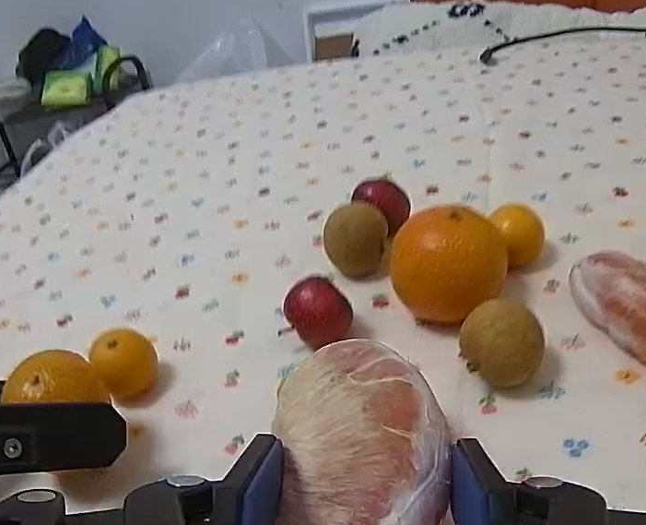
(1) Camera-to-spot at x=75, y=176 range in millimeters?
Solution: About 445 mm.
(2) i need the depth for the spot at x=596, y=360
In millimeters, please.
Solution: About 206 mm.
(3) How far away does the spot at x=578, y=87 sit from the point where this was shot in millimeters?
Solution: About 406 mm.
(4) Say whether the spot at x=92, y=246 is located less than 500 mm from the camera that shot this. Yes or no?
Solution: Yes.
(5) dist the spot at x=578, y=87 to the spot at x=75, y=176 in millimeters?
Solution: About 336 mm.
